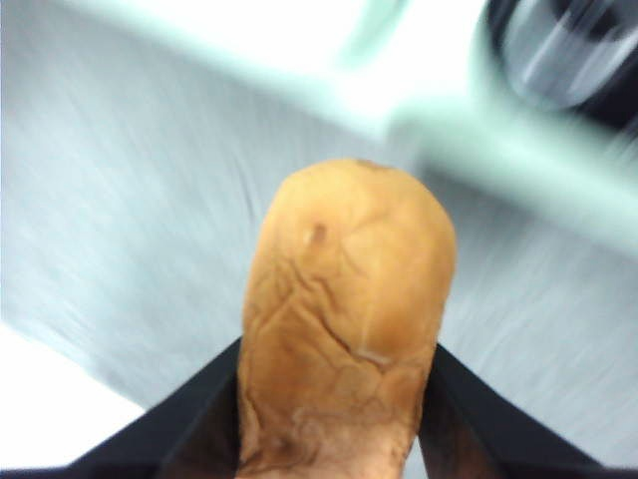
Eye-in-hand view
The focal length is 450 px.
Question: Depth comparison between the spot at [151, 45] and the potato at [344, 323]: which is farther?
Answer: The spot at [151, 45], by depth.

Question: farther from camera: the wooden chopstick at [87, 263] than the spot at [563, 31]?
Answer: This image doesn't seem to have a wooden chopstick in it.

